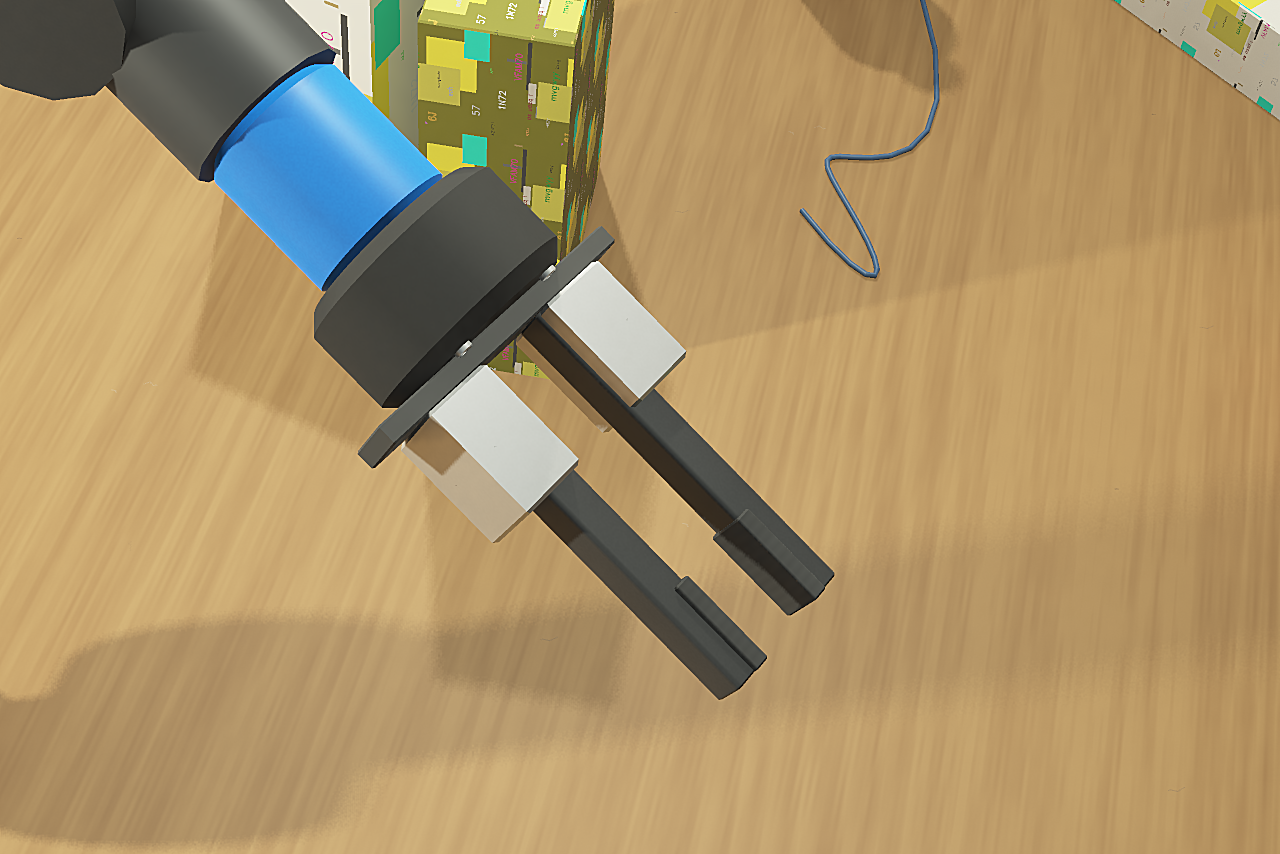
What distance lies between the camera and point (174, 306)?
989 millimetres

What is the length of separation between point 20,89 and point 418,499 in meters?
0.43

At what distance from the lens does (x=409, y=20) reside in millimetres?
944

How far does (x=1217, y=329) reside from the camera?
103.7cm

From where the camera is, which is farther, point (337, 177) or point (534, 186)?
point (534, 186)

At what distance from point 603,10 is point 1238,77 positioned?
1.388ft

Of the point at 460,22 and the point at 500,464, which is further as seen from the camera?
the point at 460,22

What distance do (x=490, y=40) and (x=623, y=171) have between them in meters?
0.26

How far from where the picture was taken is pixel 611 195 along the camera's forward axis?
3.487 feet

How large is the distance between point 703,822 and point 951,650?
5.70 inches

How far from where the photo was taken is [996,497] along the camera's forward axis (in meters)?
0.95

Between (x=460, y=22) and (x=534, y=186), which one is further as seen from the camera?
(x=534, y=186)

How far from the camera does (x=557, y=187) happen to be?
879 millimetres

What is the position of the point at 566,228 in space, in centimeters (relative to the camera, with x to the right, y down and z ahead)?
(-3.4, -9.1, 92.3)

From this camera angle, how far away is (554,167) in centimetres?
87.0

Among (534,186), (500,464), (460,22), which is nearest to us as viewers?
(500,464)

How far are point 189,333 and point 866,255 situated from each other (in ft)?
1.14

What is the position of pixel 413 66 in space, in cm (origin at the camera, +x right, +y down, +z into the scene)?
(-10.9, -17.4, 96.9)

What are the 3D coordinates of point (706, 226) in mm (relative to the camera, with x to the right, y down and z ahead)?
(35, -105, 1054)

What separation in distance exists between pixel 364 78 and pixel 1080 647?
418mm

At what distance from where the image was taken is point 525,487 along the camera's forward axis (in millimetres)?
493

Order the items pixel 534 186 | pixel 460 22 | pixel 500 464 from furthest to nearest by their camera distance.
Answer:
1. pixel 534 186
2. pixel 460 22
3. pixel 500 464

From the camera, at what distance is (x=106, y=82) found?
504 mm
